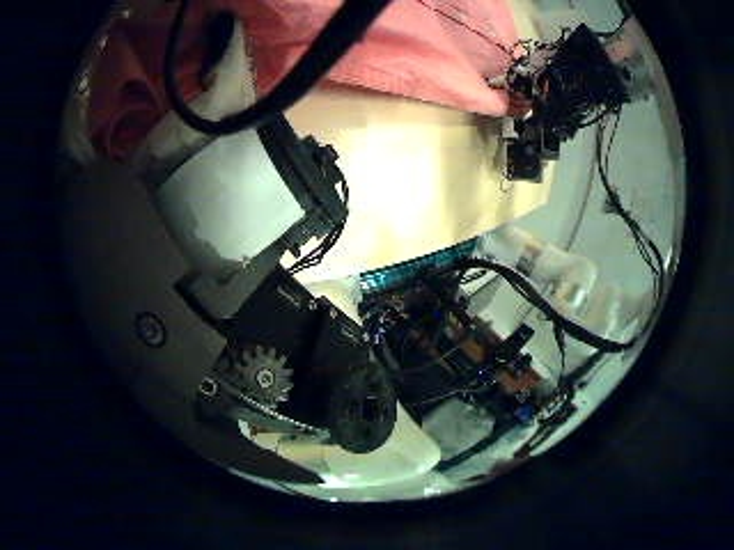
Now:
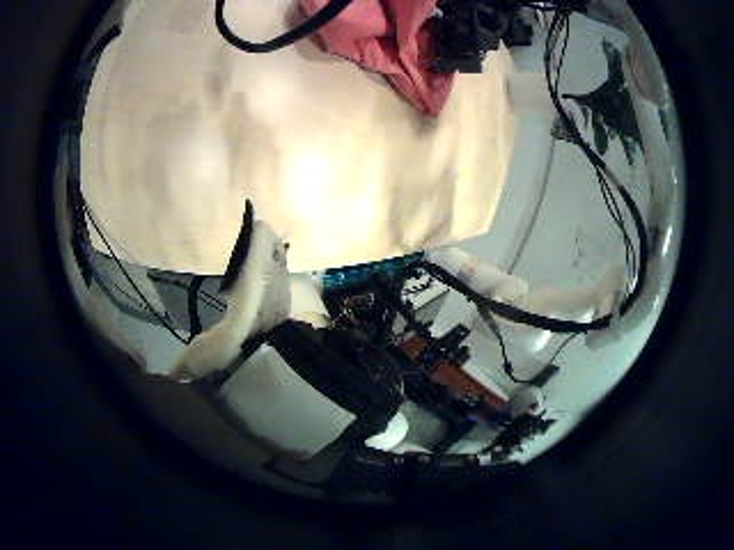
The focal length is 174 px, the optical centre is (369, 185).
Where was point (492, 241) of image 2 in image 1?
[548, 215]
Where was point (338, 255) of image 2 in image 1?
[372, 256]
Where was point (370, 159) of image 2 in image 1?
[395, 127]
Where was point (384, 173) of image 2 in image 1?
[418, 143]
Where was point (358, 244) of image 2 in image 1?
[397, 240]
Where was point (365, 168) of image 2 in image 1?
[391, 140]
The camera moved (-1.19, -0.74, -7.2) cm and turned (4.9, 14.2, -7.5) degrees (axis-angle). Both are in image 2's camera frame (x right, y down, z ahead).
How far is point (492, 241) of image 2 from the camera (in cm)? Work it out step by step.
Match in image 1: (548, 215)
Lens distortion: too large to triangulate
Depth ≈ 102.3 cm
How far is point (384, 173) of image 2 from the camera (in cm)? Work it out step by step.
Match in image 1: (418, 143)
Lens distortion: small
Without the rotation = (418, 143) rotated by (-4.9, -14.2, 7.5) degrees = (377, 163)
Shift in y = 163 - 173 = -10 px
Pixels from centre = 163 - 185 = -22 px
Depth = (focal length × move down - pixels from centre × move ahead) / shift = (174 × (-0.74) - (-22) × (-7.2)) / (-10) = (-128.76 - 158.4) / (-10) = -287.16 / (-10) = 28.7 cm
